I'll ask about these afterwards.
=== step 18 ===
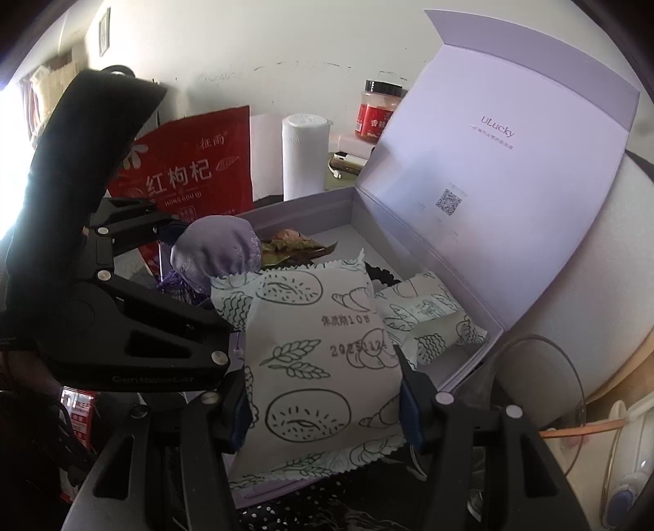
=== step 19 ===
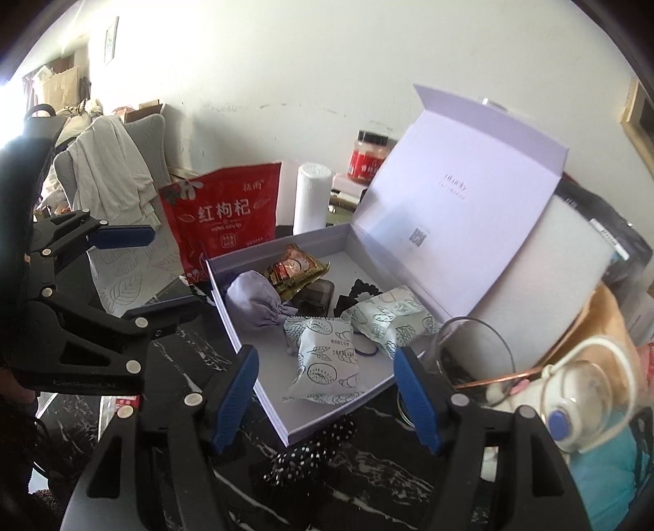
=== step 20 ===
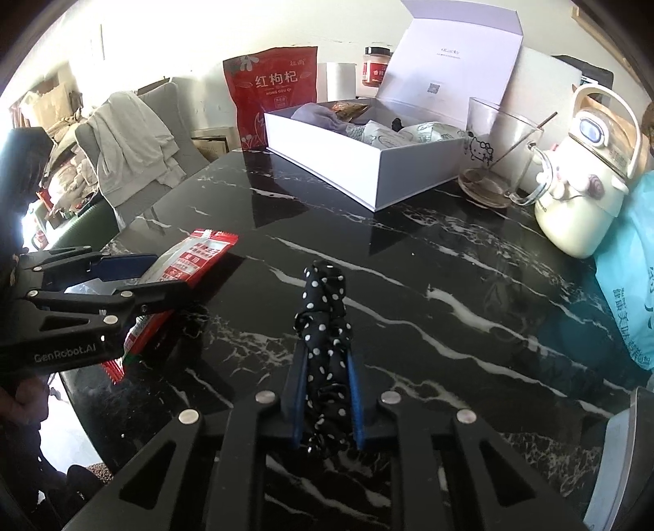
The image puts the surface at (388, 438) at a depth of 6 cm.
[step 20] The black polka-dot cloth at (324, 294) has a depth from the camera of 12 cm.
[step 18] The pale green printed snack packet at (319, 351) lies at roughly 8 cm from the camera.
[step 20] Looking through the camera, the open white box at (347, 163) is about 21 cm away.
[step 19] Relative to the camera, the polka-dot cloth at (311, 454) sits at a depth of 18 cm.
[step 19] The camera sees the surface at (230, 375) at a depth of 9 cm.
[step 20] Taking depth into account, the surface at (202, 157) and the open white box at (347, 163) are 88 cm apart.
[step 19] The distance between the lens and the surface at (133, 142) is 58 cm.
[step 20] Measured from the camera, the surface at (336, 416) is 9 cm away.
